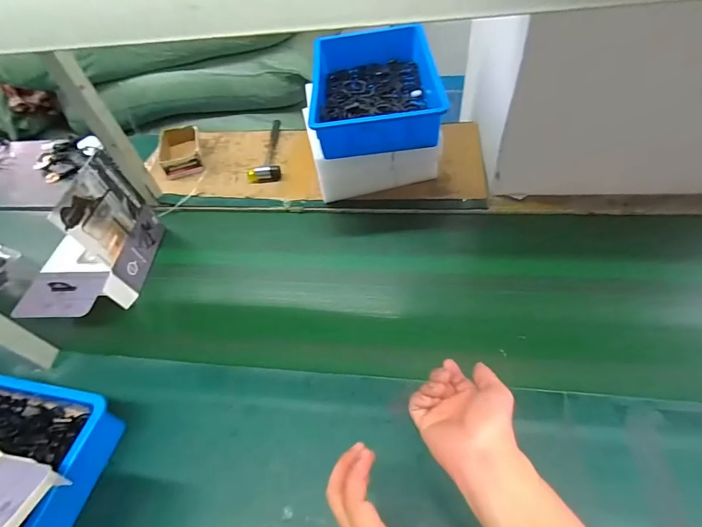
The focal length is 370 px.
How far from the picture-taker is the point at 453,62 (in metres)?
1.264

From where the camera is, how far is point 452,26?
46.86 inches

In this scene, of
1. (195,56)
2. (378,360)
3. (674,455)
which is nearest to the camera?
(674,455)

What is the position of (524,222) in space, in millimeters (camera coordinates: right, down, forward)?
(403, -94, 854)

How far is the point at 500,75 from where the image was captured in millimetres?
756

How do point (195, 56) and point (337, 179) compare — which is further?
point (195, 56)

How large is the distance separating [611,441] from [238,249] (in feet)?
2.532

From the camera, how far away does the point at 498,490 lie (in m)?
0.325

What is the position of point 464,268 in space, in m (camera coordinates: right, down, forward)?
(0.287, 0.012, 0.931)

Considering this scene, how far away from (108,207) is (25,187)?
2.667 ft

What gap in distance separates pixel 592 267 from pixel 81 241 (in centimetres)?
108.2

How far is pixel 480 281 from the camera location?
96.8cm

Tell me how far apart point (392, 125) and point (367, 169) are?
0.465 ft

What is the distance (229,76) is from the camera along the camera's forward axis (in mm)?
1738

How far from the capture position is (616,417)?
54.5 centimetres

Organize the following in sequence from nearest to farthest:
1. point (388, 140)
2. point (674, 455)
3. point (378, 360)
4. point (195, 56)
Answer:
point (674, 455)
point (388, 140)
point (378, 360)
point (195, 56)

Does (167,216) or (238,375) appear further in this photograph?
(167,216)

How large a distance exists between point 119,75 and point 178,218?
4.227 ft

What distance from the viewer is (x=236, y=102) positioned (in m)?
1.811

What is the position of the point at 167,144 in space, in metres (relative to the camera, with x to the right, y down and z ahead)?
(-0.541, -0.352, 1.088)

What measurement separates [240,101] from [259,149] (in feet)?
2.967

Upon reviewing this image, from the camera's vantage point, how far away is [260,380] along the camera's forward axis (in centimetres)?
63.0

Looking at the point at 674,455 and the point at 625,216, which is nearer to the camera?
the point at 674,455
